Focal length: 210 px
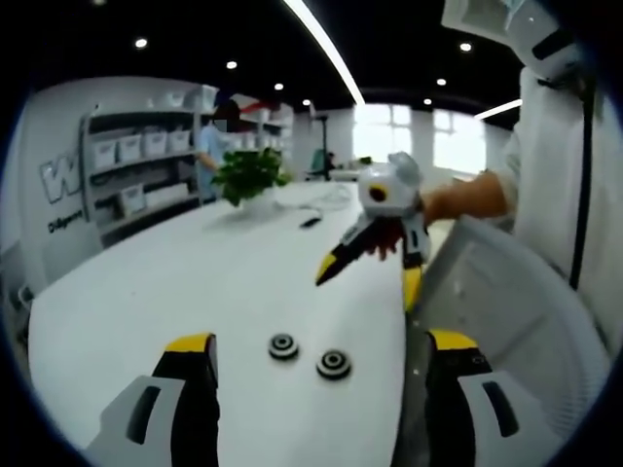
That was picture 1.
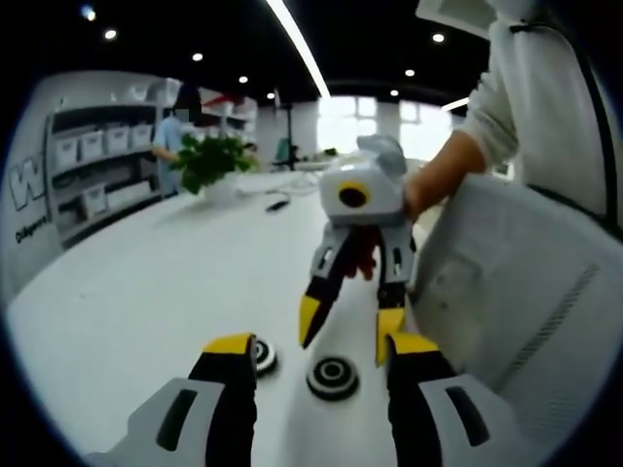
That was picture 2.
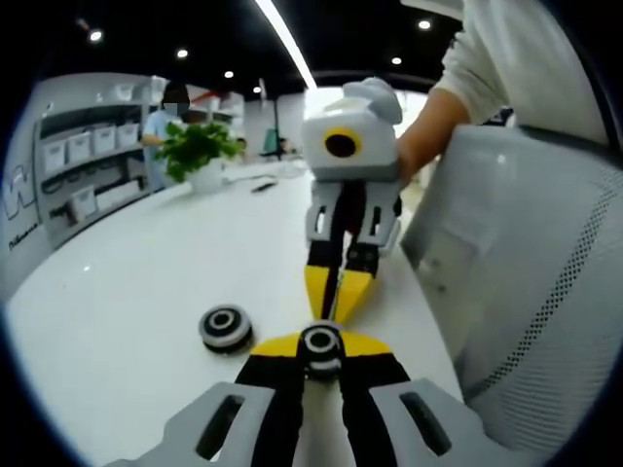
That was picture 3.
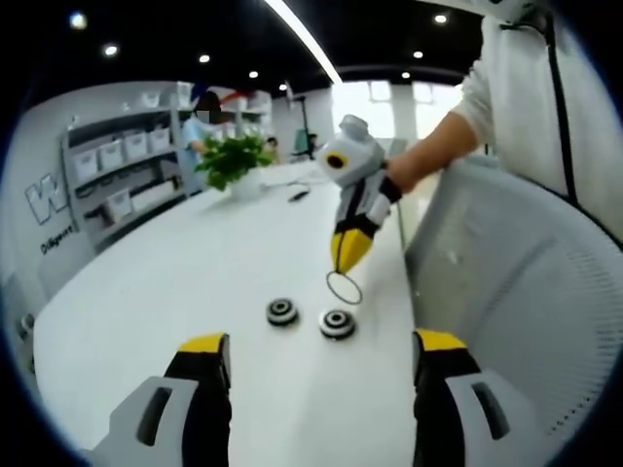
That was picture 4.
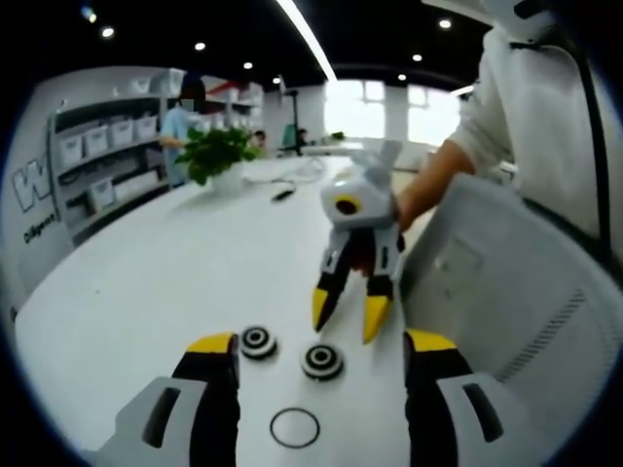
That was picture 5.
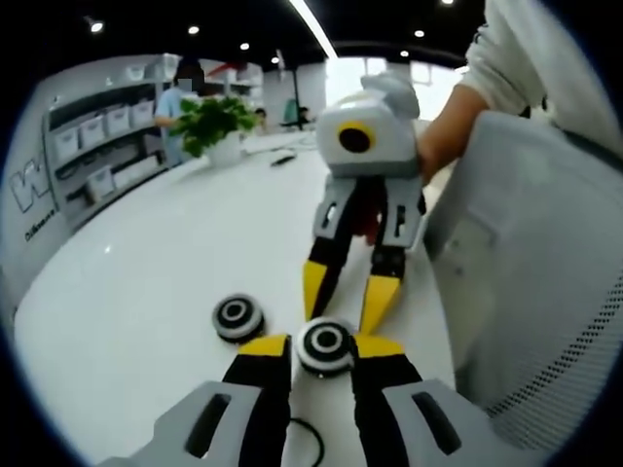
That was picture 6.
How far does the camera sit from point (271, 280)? about 196 mm
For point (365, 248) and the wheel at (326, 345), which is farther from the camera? point (365, 248)
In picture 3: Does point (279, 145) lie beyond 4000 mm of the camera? no
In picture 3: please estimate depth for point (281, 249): about 268 mm
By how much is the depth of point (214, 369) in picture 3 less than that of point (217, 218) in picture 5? 444 mm
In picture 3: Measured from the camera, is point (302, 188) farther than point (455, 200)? yes
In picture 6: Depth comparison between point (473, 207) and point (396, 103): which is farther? point (473, 207)
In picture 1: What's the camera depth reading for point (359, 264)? about 480 mm
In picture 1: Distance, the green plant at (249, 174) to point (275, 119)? about 3741 mm
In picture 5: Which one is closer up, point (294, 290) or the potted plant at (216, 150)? point (294, 290)
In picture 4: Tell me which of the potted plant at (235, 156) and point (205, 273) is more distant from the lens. the potted plant at (235, 156)
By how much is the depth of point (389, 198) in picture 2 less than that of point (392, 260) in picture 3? 71 mm
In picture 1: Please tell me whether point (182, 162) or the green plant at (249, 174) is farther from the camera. point (182, 162)
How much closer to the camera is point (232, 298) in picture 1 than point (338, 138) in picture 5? 3475 mm
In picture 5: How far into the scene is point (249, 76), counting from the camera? about 3491 mm
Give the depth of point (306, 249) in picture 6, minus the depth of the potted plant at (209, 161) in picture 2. -404 mm
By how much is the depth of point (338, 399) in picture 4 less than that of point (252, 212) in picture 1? 738 mm
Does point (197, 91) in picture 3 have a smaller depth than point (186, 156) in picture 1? no
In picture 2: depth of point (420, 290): about 275 mm
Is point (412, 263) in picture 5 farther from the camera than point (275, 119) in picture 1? no
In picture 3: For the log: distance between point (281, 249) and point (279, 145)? about 1965 mm
